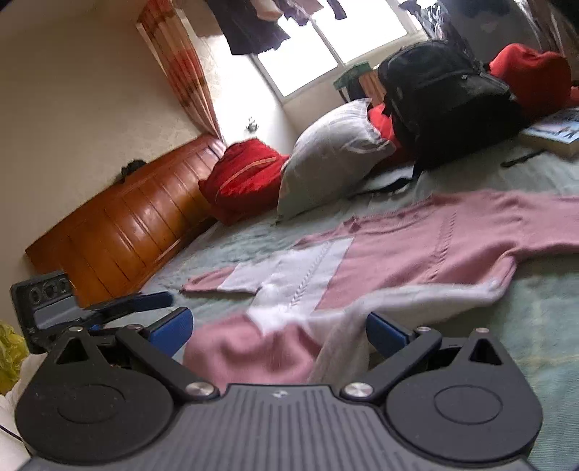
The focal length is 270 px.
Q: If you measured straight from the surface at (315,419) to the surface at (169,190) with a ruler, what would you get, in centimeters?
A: 168.4
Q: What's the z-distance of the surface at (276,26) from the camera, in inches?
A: 67.2
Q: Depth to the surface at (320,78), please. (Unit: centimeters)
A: 226.4
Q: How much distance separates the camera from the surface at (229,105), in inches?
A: 82.6
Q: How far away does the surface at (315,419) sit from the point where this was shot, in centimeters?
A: 4.9
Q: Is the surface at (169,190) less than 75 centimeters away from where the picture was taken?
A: no
